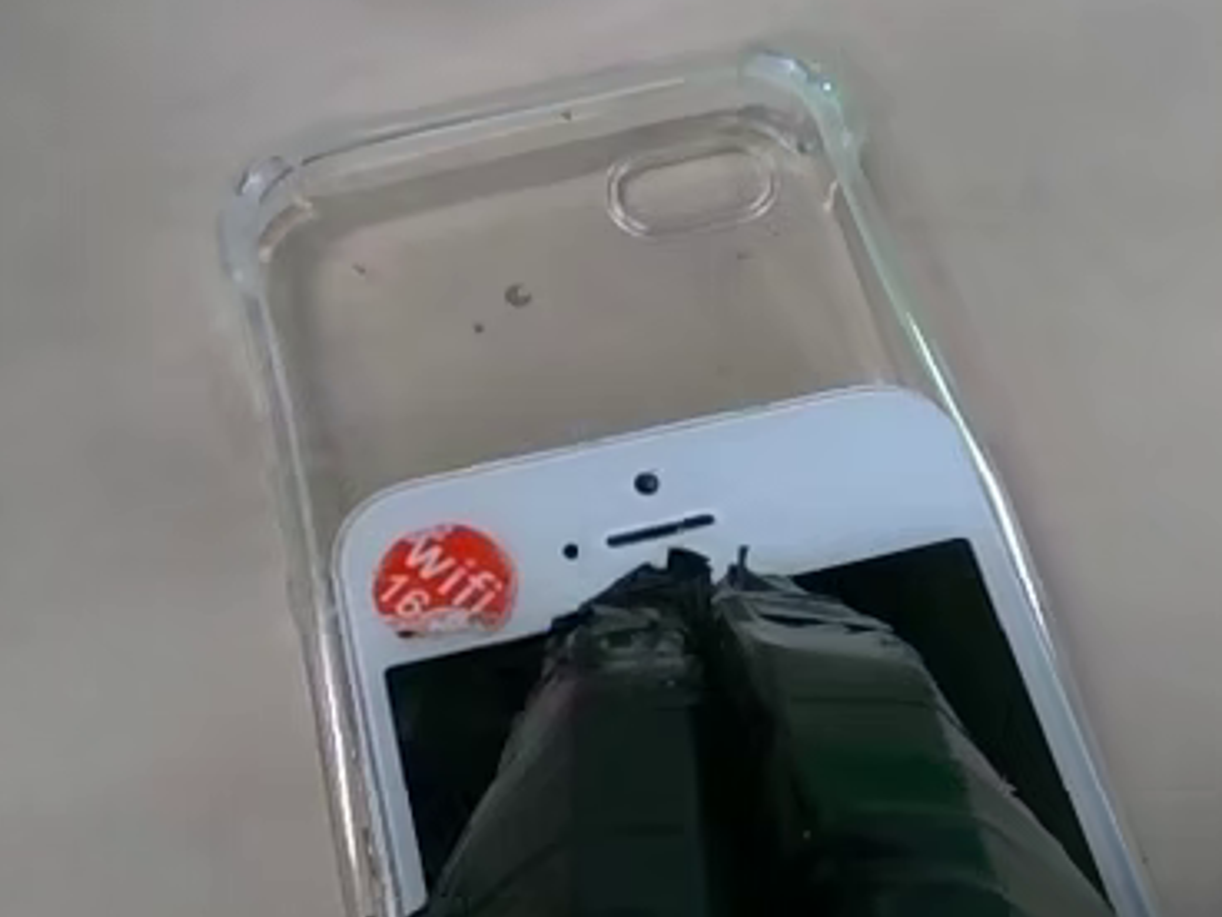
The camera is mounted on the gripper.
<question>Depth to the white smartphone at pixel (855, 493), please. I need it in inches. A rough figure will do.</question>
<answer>The estimated depth of the white smartphone at pixel (855, 493) from the camera is 4 in.</answer>
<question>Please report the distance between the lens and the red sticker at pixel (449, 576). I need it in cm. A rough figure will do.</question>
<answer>The camera sees the red sticker at pixel (449, 576) at a depth of 11 cm.</answer>
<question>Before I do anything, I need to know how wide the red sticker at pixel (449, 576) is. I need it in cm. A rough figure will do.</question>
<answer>Width-wise, the red sticker at pixel (449, 576) comes in at 1 cm.</answer>
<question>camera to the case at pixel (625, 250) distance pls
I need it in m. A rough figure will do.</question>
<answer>From the viewpoint of this photo, the case at pixel (625, 250) is 0.12 m away.</answer>
